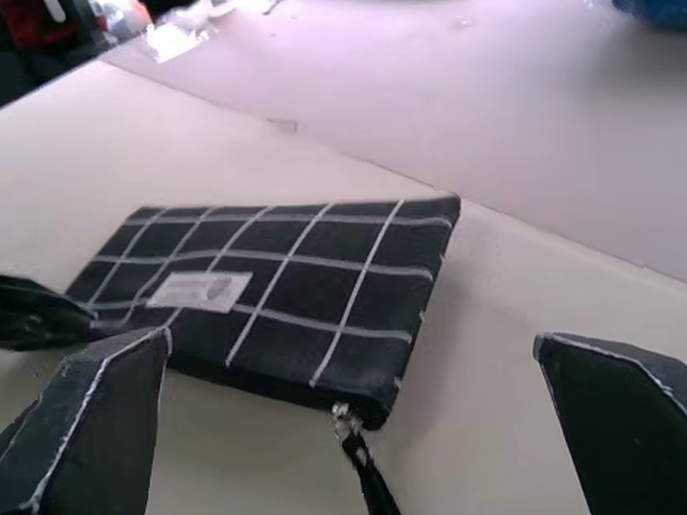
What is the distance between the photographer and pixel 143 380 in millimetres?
85

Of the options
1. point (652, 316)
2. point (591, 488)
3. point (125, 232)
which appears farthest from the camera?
point (125, 232)

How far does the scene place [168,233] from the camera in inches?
12.82

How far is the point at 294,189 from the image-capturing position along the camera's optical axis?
1.095ft

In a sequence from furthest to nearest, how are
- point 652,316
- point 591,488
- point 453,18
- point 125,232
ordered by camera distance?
point 453,18 → point 125,232 → point 652,316 → point 591,488

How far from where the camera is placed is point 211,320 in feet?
0.833

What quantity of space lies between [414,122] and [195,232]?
0.496 feet

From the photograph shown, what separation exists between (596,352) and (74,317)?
0.256 m

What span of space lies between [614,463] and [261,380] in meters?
0.163

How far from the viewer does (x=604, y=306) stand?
23.3 centimetres

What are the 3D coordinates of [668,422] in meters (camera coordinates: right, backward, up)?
(0.039, -0.069, -0.020)

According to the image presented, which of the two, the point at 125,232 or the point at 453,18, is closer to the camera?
the point at 125,232

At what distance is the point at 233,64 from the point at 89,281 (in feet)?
0.942

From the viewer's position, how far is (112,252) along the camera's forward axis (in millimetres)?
328

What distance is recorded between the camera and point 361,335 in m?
0.227

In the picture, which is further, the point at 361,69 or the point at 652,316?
the point at 361,69

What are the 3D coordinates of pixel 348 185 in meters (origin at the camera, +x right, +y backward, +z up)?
(0.003, -0.325, 0.040)

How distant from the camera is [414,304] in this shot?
0.235 m

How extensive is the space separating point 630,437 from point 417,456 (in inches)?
5.13

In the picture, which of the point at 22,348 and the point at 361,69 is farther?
the point at 361,69

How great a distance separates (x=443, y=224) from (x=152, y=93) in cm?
37.0

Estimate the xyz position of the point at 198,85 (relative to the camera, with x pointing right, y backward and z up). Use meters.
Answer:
(-0.129, -0.511, 0.154)

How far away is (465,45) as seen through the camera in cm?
42.6
